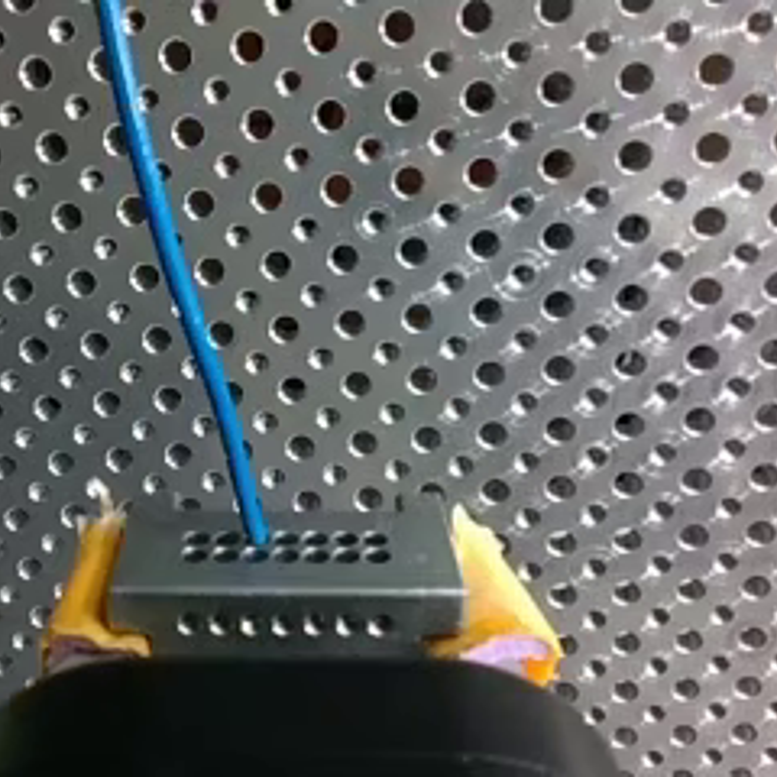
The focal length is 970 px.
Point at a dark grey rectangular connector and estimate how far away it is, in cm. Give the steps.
Pixel: (348, 590)
Edges: (110, 584), (457, 576)
Size in the image = sqrt((457 - 110)^2 + (584 - 576)^2) = 347 px
Physical size: about 4.0 cm
Distance = focal length * physical size / size in the image = 970 * 4.0 / 347 = 11.2 cm
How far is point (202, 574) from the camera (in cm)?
11.4
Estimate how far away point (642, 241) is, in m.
0.274
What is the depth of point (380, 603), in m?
0.111
